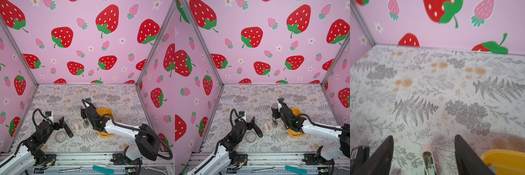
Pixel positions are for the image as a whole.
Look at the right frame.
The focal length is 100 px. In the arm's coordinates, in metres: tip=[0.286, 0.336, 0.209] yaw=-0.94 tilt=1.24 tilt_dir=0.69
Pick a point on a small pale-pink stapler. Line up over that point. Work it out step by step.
Small pale-pink stapler: at (427, 156)
Spot straight below the gripper: (437, 167)
Offset right in the image ≈ -0.014 m
Offset up in the image ≈ 0.009 m
Image right, in the arm's axes = (cos(yaw), sin(yaw)) = (cos(-0.94), sin(-0.94)) = (0.590, -0.808)
Image up, in the arm's axes = (-sin(yaw), cos(yaw)) = (0.808, 0.590)
Move = offset right × image right + offset up × image up = -0.014 × (0.590, -0.808) + 0.009 × (0.808, 0.590) = (-0.001, 0.017) m
Target = tip + move = (0.286, 0.336) + (-0.001, 0.017) = (0.285, 0.353) m
Distance to move = √((-0.001)² + 0.017²) = 0.017 m
Already lined up (within 0.02 m)? 0.017 < 0.02, so yes
